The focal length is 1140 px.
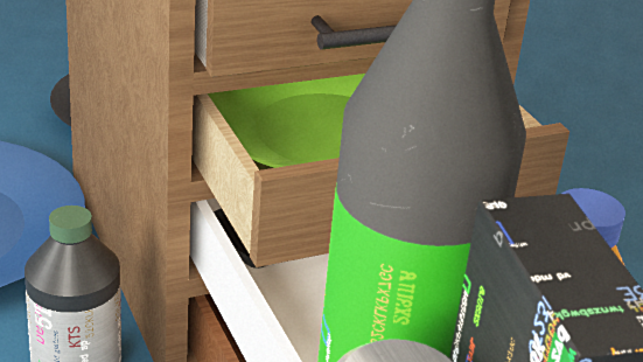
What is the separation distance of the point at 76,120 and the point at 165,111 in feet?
1.081

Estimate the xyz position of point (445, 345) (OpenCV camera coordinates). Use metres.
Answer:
(0.053, 0.071, 0.488)

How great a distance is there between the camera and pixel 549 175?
2.615 feet

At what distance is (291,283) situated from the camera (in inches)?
33.95

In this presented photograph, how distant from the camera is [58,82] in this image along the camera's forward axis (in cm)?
127.2

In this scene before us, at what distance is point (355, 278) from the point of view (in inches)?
18.92

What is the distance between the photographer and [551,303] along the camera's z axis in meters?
0.374

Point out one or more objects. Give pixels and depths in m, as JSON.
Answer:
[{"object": "bottle", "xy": [424, 143], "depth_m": 0.436}]

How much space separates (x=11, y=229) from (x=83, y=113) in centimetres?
12.8

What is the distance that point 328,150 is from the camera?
852 mm

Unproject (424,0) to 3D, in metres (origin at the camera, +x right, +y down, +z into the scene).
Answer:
(0.039, -0.068, 0.430)

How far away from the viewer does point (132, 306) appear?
0.979m

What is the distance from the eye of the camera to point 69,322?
33.32 inches

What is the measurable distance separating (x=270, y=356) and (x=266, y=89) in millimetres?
255
